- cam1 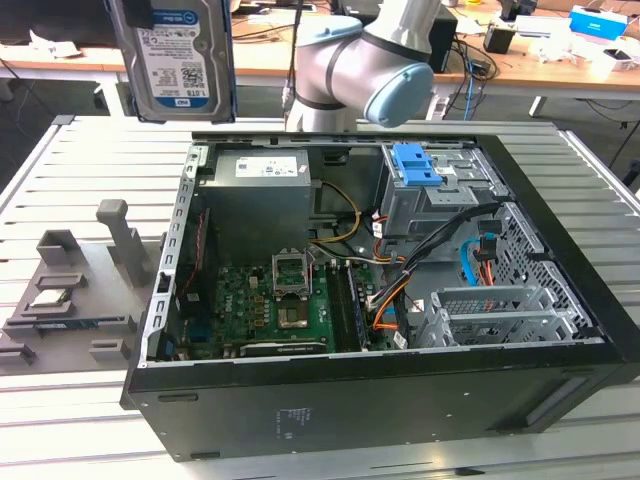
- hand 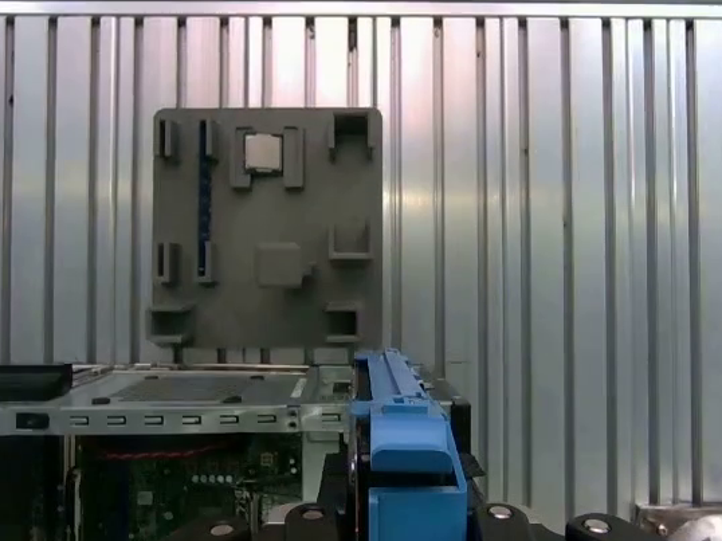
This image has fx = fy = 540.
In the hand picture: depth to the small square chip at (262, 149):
47.4 cm
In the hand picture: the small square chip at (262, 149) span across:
3.2 cm
